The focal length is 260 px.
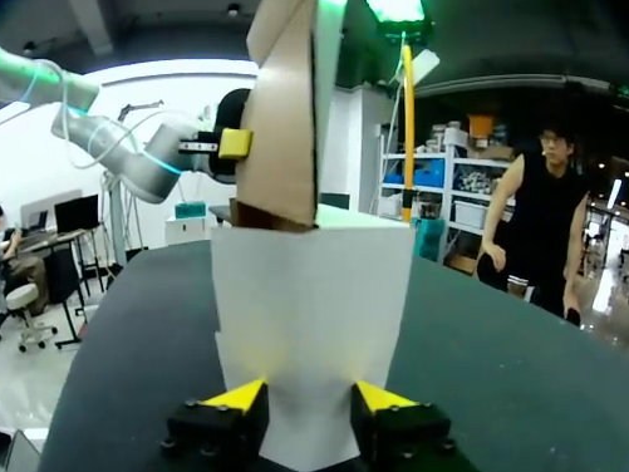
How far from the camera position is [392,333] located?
0.10 m

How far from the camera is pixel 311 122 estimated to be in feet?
0.26

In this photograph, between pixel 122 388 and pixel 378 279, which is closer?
pixel 378 279

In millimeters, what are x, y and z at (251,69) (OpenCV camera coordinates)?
(-740, -2113, 2742)

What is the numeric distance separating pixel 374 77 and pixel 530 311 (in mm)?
3891

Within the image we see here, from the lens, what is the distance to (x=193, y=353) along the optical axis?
0.21 m

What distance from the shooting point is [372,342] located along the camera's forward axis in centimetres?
10.1

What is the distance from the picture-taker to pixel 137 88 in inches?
91.58

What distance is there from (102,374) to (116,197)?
5.508 feet

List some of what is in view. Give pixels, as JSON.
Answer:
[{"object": "brown wall", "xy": [281, 97]}]

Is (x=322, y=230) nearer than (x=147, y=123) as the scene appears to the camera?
Yes

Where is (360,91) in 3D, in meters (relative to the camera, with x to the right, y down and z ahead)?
(0.683, -2.179, 3.443)

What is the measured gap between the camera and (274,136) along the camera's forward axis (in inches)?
5.04

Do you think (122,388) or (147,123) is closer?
(122,388)

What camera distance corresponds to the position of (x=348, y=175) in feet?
12.46

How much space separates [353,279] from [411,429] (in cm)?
5.6

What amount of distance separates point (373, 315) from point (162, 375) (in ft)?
0.64

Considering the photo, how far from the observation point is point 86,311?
1.09 meters
